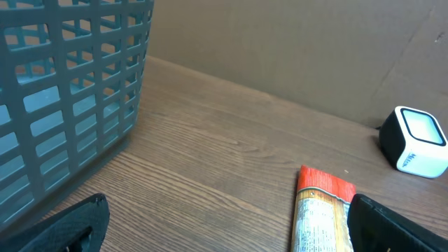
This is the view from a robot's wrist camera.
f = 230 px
Q1. What is the depth gap between the gripper fingertips and the grey plastic basket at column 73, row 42, along the approach direction only? In centimetres, please. Roughly is fine. Just the number.
A1. 11

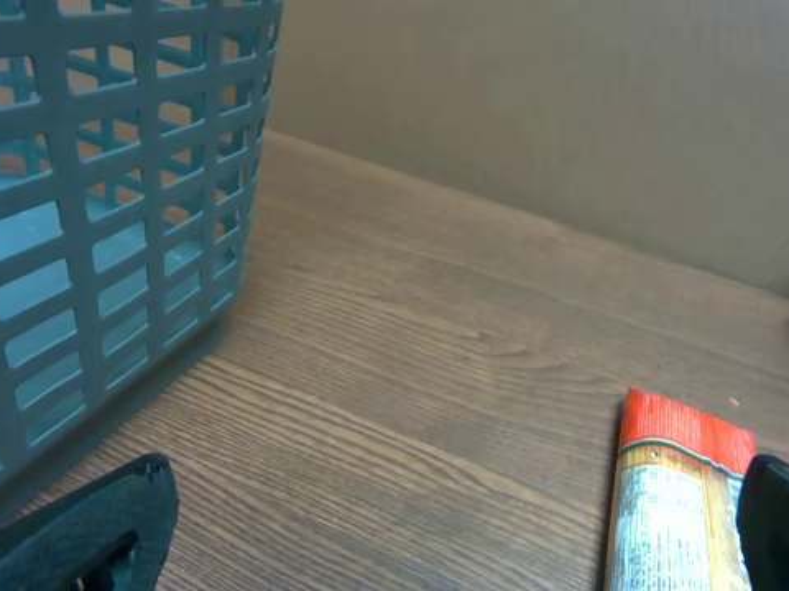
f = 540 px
Q2. What is the depth gap between the gripper fingertips and the grey plastic basket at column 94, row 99, along the approach direction only? In centimetres, please. Roughly is fine. Just the number.
A2. 11

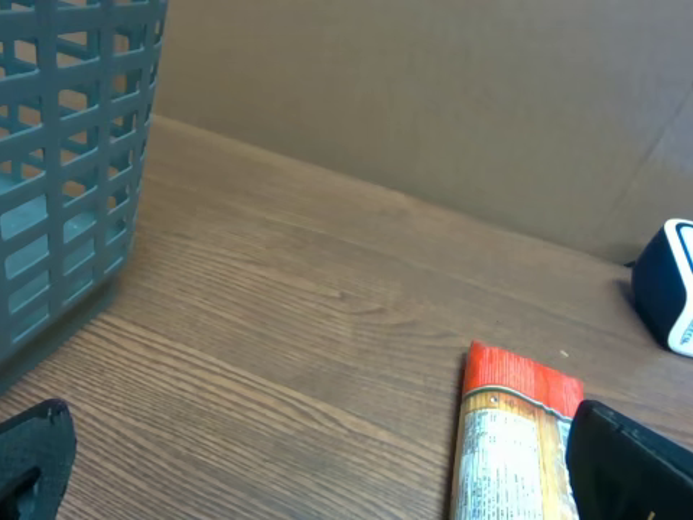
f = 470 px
Q3. What is the depth gap between the gripper fingertips and the grey plastic basket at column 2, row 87, along the approach direction only? In centimetres, please. Roughly is fine. Just the number.
A3. 11

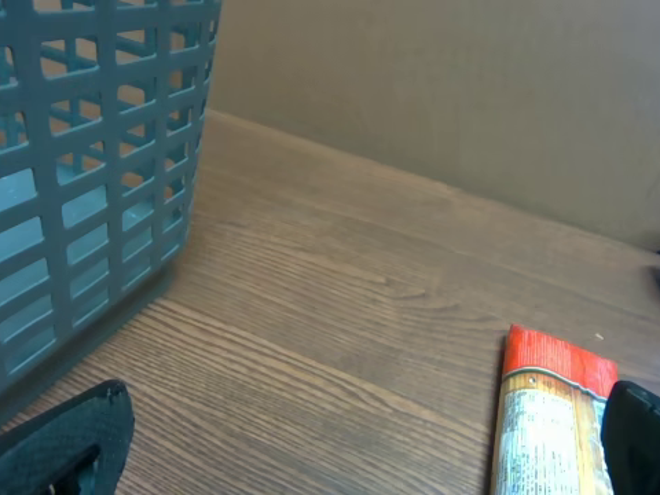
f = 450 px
Q4. What is the depth gap between the gripper fingertips and the grey plastic basket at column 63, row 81, along the approach direction only? In centimetres, please. Roughly is fine. Just the number.
A4. 11

